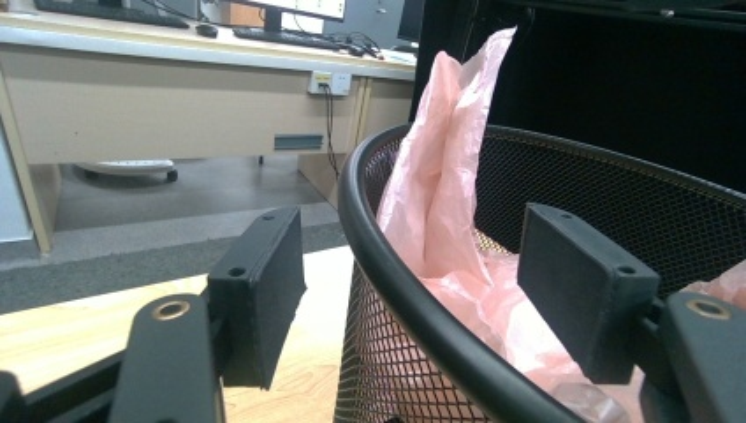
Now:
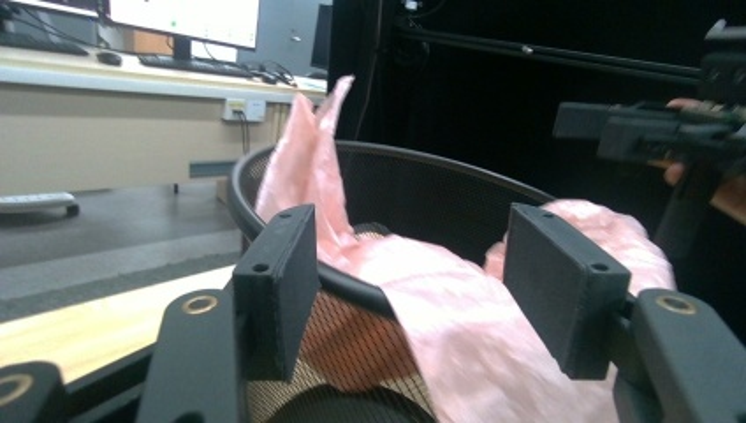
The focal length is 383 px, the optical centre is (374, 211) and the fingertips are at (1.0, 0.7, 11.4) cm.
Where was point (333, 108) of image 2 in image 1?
[486, 75]
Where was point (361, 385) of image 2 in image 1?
out of view
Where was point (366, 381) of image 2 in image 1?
out of view
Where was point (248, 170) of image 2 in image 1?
[365, 161]
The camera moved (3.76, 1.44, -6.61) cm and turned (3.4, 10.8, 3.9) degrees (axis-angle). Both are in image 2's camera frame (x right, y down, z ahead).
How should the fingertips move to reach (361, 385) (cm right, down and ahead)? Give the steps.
In image 1: out of view, so can't triangulate
Estimated depth ≈ 16.0 cm
Right of the camera = (x - centre x) × depth / focal length = (361 - 374) × 16.0 / 383 = -0.5 cm
Down from the camera = (y - centre y) × depth / focal length = (385 - 211) × 16.0 / 383 = 7.3 cm
Offset = (right, down, depth) - fingertips = (-0.5, 7.3, 16.0) - (1.0, 0.7, 11.4) = (-1.5, 6.6, 4.6) cm
Between the fingers? no
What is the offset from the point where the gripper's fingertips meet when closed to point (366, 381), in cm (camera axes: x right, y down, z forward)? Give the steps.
In image 1: out of view, so can't triangulate
Estimated depth ≈ 15.9 cm
Right of the camera = (x - centre x) × depth / focal length = (366 - 374) × 15.9 / 383 = -0.3 cm
Down from the camera = (y - centre y) × depth / focal length = (381 - 211) × 15.9 / 383 = 7.1 cm
Offset = (right, down, depth) - fingertips = (-0.3, 7.1, 15.9) - (1.0, 0.7, 11.4) = (-1.3, 6.4, 4.5) cm
Between the fingers? no
